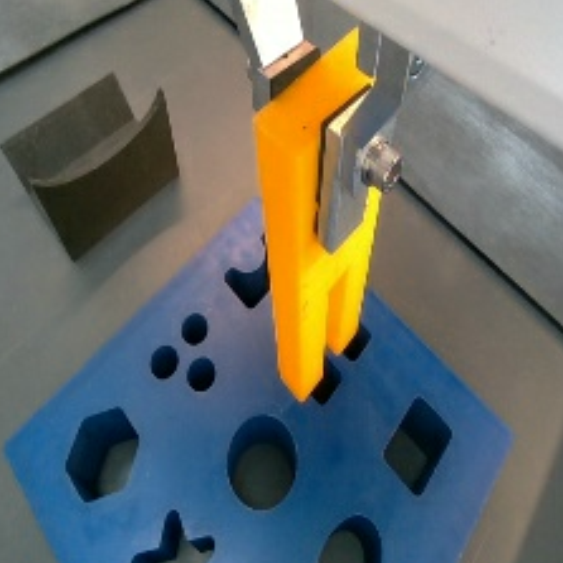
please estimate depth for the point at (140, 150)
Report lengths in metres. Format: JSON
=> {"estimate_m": 0.353}
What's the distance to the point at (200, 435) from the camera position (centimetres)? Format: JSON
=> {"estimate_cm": 24.8}
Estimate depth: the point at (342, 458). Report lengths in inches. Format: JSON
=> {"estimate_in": 9.6}
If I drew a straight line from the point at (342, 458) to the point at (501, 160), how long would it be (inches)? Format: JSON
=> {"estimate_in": 10.2}
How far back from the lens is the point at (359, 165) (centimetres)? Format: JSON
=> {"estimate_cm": 11.6}
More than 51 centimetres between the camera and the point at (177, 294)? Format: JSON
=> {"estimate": false}
